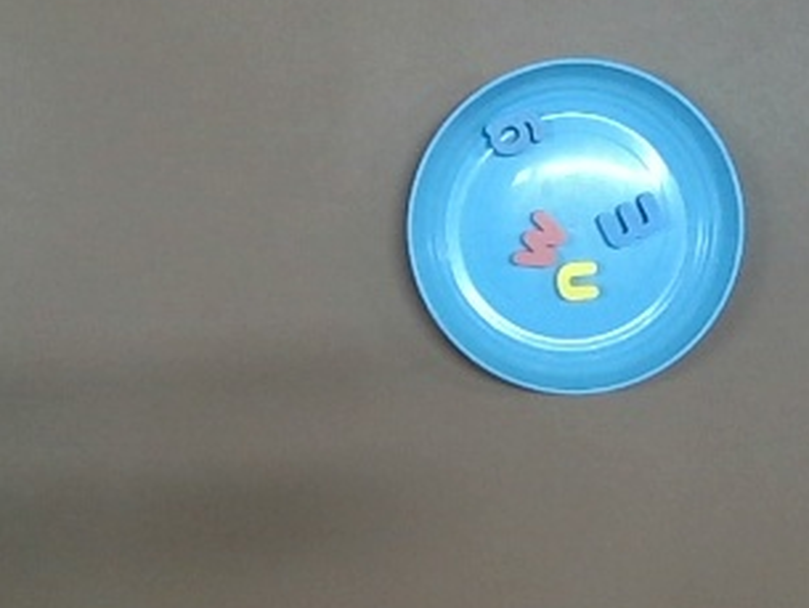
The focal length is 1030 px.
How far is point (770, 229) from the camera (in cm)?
62.3
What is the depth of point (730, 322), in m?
0.629
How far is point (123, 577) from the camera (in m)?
0.659
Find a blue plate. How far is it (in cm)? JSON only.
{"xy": [579, 211], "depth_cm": 62.4}
